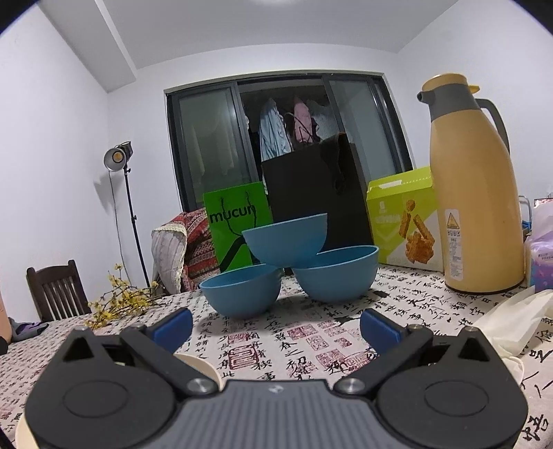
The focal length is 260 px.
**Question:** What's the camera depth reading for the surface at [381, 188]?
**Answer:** It's roughly 54 cm from the lens.

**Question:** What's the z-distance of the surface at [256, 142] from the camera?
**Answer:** Its depth is about 283 cm.

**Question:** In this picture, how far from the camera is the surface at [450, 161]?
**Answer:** Roughly 27 cm from the viewpoint.

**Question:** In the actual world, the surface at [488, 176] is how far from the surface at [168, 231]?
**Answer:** Around 129 cm, point to point.

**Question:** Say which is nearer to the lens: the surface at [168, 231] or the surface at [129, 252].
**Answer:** The surface at [168, 231], by the look of it.

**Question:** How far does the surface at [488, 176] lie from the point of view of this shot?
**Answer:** It's about 24 cm away.

